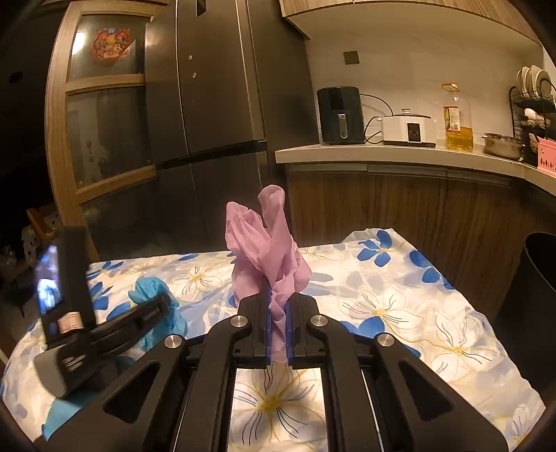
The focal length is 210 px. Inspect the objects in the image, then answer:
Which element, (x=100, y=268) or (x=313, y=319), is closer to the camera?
(x=313, y=319)

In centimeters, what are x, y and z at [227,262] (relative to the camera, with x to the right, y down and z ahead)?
(-8.6, 6.1, 37.0)

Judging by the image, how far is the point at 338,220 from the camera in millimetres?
809

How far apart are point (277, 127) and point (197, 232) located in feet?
2.091

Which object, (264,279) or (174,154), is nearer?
(264,279)

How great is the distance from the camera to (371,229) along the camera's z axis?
0.423m

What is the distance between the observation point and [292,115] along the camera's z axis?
909 mm

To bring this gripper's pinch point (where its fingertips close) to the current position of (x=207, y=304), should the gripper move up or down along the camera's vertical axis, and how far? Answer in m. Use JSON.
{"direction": "down", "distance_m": 0.064}

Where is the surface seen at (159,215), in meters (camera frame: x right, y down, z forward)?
(-0.730, -0.076, 1.196)

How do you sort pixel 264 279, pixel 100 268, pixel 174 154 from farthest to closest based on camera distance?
pixel 174 154, pixel 100 268, pixel 264 279

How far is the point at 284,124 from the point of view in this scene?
33.50 inches

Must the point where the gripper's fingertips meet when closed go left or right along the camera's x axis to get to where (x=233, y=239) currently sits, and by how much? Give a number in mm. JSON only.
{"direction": "left", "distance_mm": 28}

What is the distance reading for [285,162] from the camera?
0.798 meters

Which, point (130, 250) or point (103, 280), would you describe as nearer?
point (103, 280)

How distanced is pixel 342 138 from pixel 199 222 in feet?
2.601

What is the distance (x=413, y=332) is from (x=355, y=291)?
10.5 cm

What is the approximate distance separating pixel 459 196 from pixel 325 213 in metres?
0.530

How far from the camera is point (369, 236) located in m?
0.418

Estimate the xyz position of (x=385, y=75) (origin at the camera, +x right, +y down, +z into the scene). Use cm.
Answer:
(62.1, -86.6, 88.1)

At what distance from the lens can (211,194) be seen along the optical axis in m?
0.888

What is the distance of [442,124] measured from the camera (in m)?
0.825

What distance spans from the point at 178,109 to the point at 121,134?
1.498ft

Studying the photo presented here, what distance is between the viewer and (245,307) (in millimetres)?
93

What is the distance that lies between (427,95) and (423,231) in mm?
830

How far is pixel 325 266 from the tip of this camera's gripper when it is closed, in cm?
22.4

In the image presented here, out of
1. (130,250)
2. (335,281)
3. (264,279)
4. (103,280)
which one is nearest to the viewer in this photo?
(264,279)

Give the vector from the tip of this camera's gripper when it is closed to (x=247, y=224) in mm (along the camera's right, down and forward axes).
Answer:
(-19, -38, 4)
